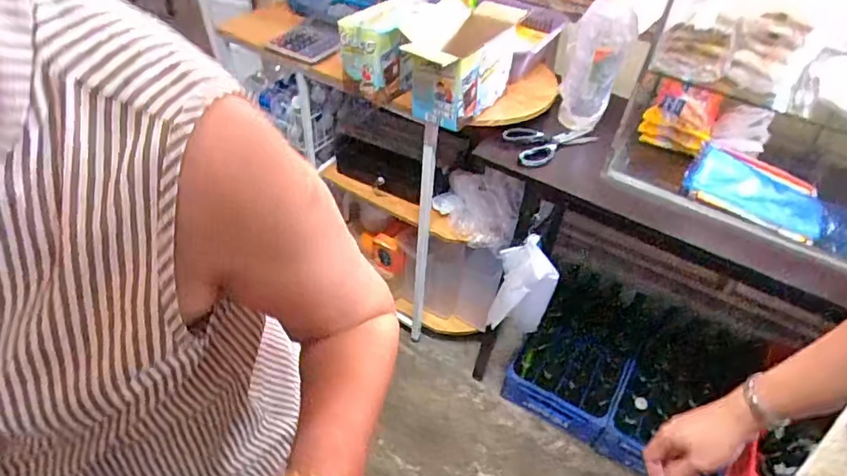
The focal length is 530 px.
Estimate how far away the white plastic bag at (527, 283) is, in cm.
113.5
